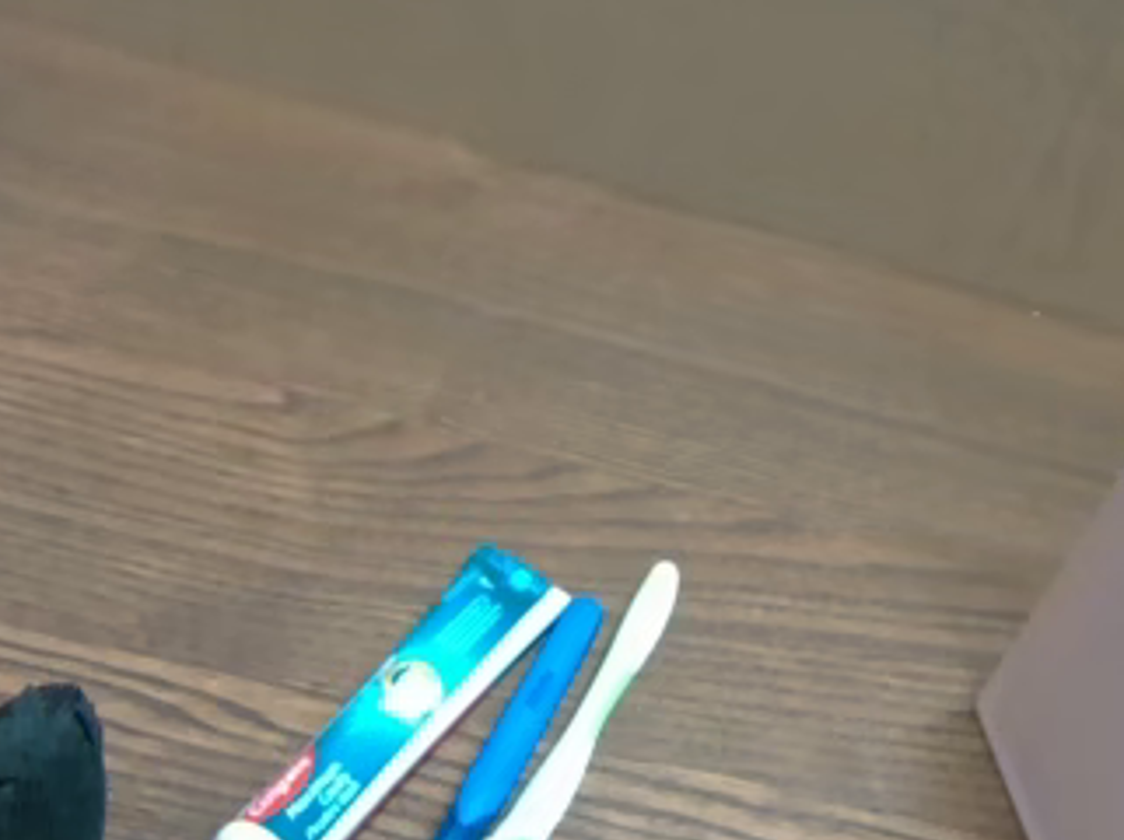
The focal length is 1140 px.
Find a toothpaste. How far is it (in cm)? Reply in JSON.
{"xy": [498, 607], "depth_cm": 31.7}
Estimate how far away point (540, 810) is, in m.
0.27
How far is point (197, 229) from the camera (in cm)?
45.6
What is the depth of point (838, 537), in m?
0.41
